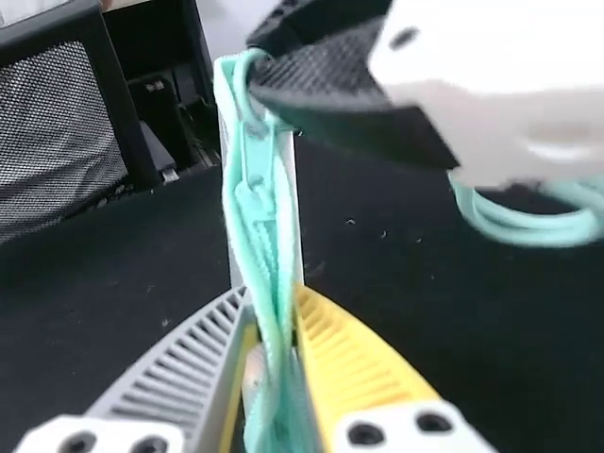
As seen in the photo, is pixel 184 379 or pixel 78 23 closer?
pixel 184 379

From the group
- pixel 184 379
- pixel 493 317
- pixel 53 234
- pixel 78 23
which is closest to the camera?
pixel 184 379

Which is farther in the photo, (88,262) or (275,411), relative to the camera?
(88,262)

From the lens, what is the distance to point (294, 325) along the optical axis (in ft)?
0.355

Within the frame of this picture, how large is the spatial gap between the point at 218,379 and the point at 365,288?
0.765 ft

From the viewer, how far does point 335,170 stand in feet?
1.311

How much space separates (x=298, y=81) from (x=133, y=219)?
33.1 cm

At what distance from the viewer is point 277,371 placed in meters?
0.107

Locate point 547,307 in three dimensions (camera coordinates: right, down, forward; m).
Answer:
(0.168, 0.057, 0.283)

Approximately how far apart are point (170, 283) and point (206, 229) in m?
0.058

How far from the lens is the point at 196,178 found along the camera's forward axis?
16.32 inches

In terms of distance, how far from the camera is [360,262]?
0.325 m

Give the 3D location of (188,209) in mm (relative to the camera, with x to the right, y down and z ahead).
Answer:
(-94, -11, 388)

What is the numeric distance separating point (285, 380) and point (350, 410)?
0.035 m

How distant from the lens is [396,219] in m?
0.350

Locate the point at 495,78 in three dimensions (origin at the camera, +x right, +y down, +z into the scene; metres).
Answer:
(0.030, -0.021, 0.064)

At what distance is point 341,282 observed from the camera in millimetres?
315

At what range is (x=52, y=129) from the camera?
0.607m

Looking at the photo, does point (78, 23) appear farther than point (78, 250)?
Yes

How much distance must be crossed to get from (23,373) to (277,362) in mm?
273

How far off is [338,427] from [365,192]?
0.315m

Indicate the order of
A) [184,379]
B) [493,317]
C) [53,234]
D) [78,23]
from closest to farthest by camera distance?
[184,379]
[493,317]
[53,234]
[78,23]

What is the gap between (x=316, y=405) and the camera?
0.266 feet
